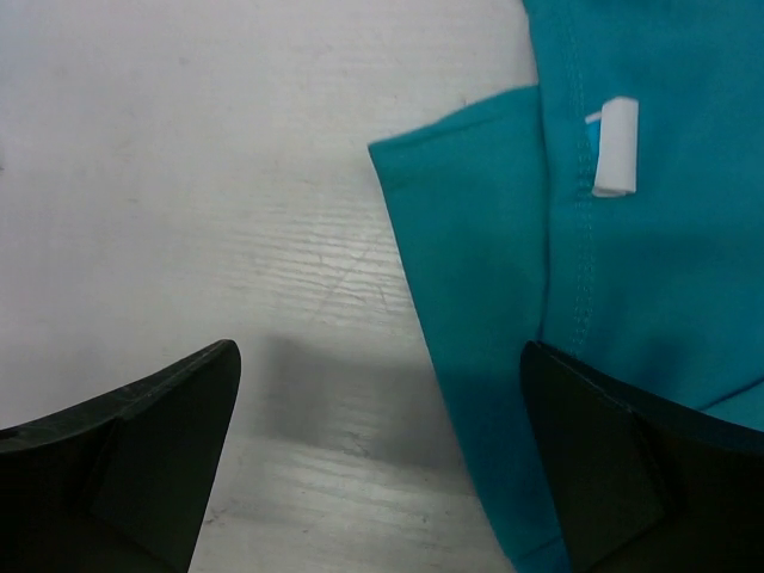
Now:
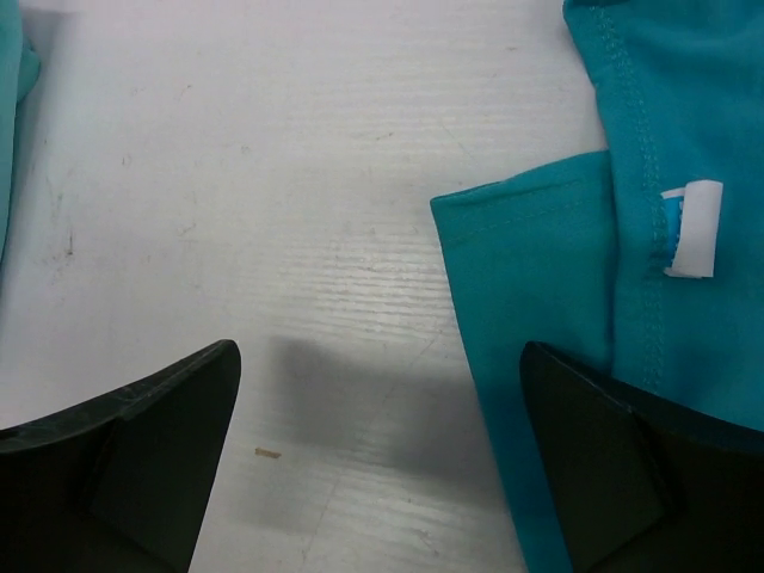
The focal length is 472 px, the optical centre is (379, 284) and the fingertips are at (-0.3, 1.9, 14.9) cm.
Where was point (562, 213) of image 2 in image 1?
[494, 144]
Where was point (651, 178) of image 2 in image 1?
[576, 105]
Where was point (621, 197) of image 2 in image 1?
[549, 125]
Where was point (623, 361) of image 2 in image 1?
[558, 283]
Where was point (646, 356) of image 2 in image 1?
[579, 275]
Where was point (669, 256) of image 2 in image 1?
[593, 175]
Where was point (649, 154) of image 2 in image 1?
[575, 82]
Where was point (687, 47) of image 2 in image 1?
out of view
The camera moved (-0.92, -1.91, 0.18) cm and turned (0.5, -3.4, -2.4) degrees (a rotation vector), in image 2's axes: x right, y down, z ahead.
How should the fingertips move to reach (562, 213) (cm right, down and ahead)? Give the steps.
Match in image 1: (494, 144)
Lens distortion: small
With the camera's turn undone = (494, 144) rotated by (-0.5, 3.4, 2.4) degrees = (530, 152)
Disparity in y = 152 − 213 = -61 px
Pixels from centre = 152 − 284 = -132 px
Depth = (focal length × move down − pixels from centre × move ahead) / disparity = (472 × (-1.91) − (-132) × 0.18) / (-61) = (-901.52 − (-23.76)) / (-61) = -877.76 / (-61) = 14.4 cm
Right of the camera = (x − centre x) × depth / focal length = (562 − 379) × 14.4 / 472 = 5.6 cm
Down from the camera = (y − centre y) × depth / focal length = (213 − 284) × 14.4 / 472 = -2.2 cm
Offset = (right, down, depth) − fingertips = (5.6, -2.2, 14.4) − (-0.3, 1.9, 14.9) = (5.9, -4.1, -0.5) cm
Would closing now pinch that exact spot? no
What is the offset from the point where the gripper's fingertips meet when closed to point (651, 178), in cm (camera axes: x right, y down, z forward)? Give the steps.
Match in image 1: (576, 105)
Lens distortion: small
With the camera's turn undone = (576, 105) rotated by (-0.5, 3.4, 2.4) degrees = (617, 114)
Disparity in y = 114 − 178 = -64 px
Pixels from centre = 114 − 284 = -170 px
Depth = (focal length × move down − pixels from centre × move ahead) / disparity = (472 × (-1.91) − (-170) × 0.18) / (-64) = (-901.52 − (-30.6)) / (-64) = -870.92 / (-64) = 13.6 cm
Right of the camera = (x − centre x) × depth / focal length = (651 − 379) × 13.6 / 472 = 7.8 cm
Down from the camera = (y − centre y) × depth / focal length = (178 − 284) × 13.6 / 472 = -3.1 cm
Offset = (right, down, depth) − fingertips = (7.8, -3.1, 13.6) − (-0.3, 1.9, 14.9) = (8.1, -5.0, -1.3) cm
Would closing now pinch that exact spot? no
